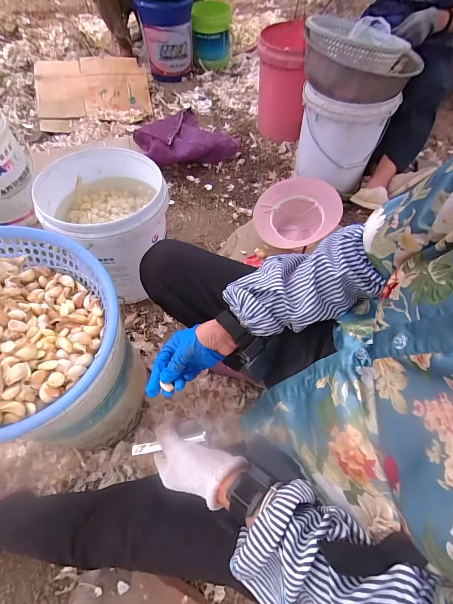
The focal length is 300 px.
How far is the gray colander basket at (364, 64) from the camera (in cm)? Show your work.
Endpoints: (304, 64), (424, 64)
Real size ≈ 38.6 cm
Apparent size = 424 − 304 = 120 px
Distance from the camera = focal length × real size / apparent size = 300 × 38.6 / 120 = 96.5 cm
